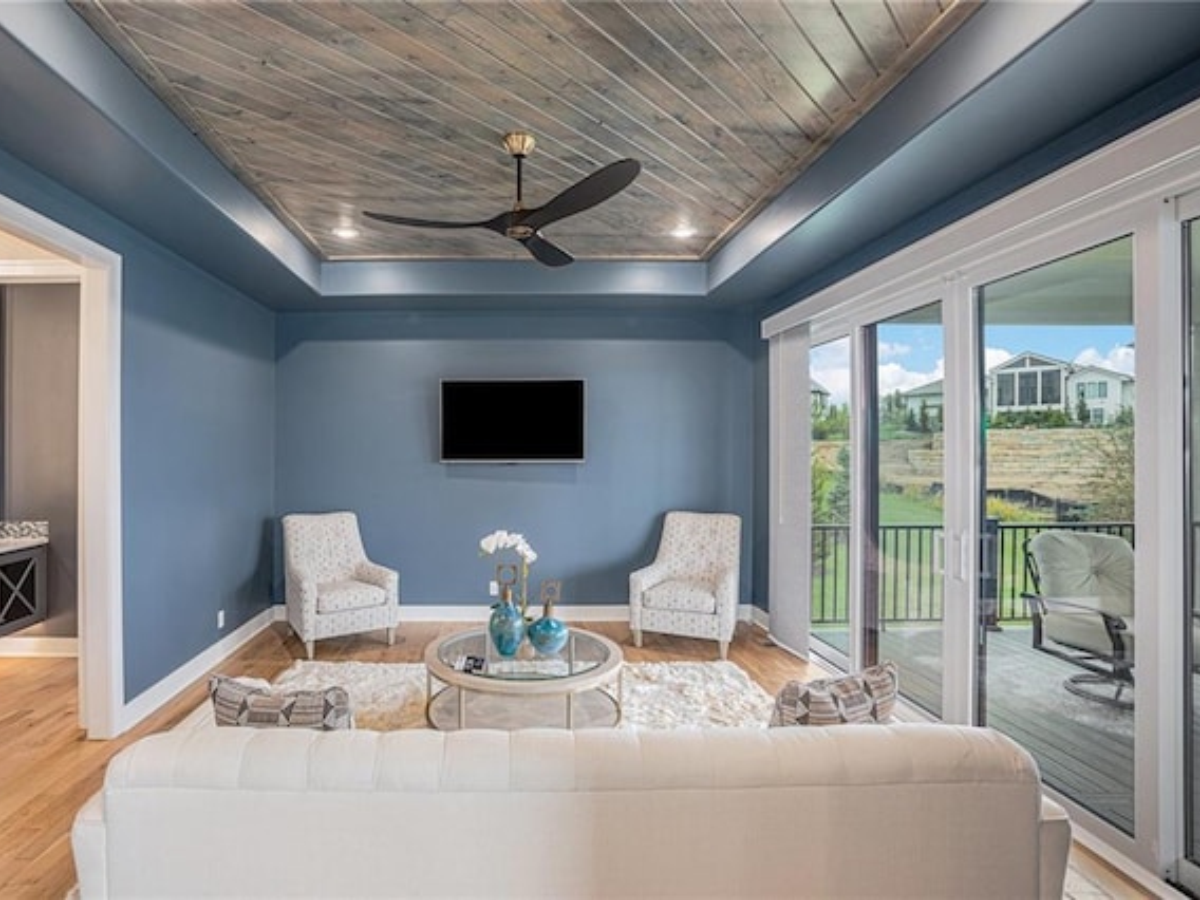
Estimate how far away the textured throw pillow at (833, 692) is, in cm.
176.7
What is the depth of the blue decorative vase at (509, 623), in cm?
322.7
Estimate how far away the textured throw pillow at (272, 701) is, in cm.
169.0
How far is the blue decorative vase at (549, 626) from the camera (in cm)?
322.3
